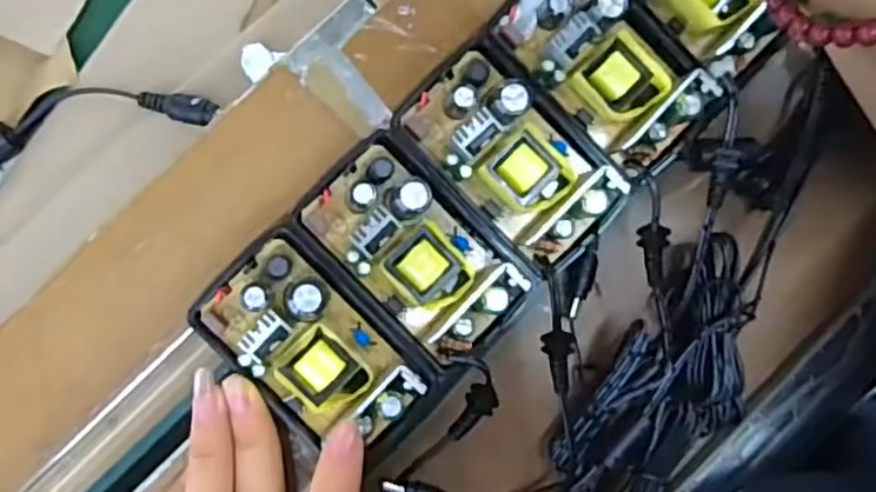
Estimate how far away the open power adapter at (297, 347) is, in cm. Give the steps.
Edges: (233, 262), (405, 433)
Real size: about 8.4 cm
Apparent size = sqrt((405 - 233)^2 + (433 - 262)^2) = 243 px
Focal length: about 760 px
Depth = focal length * real size / apparent size = 760 * 8.4 / 243 = 26.3 cm
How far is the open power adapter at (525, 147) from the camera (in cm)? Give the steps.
Edges: (431, 81), (593, 232)
Real size: about 7.9 cm
Apparent size = sqrt((593 - 431)^2 + (232 - 81)^2) = 221 px
Depth = focal length * real size / apparent size = 760 * 7.9 / 221 = 27.2 cm
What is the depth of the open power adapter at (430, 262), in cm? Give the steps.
Edges: (335, 165), (501, 333)
Real size: about 8.4 cm
Apparent size = sqrt((501 - 335)^2 + (333 - 165)^2) = 236 px
Depth = focal length * real size / apparent size = 760 * 8.4 / 236 = 27.1 cm
